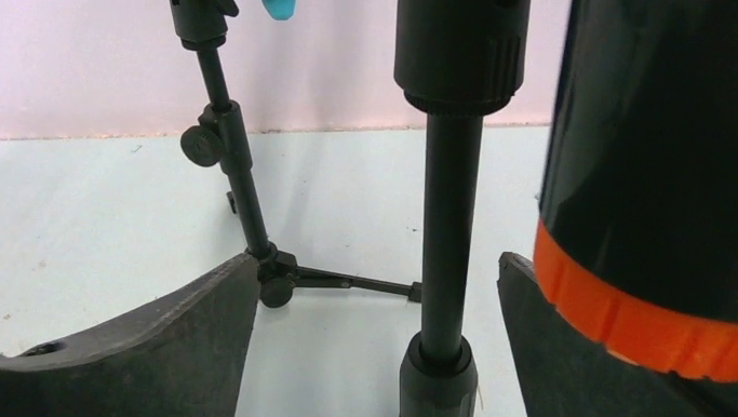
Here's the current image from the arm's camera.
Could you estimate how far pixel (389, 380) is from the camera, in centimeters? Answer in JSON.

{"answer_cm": 29.5}

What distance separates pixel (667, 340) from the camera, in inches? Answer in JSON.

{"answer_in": 2.5}

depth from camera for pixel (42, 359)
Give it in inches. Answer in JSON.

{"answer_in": 2.6}

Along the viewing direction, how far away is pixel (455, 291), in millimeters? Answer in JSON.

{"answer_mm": 121}

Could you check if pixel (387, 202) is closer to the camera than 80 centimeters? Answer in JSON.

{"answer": true}

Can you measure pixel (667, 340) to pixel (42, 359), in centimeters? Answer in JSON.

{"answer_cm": 8.8}

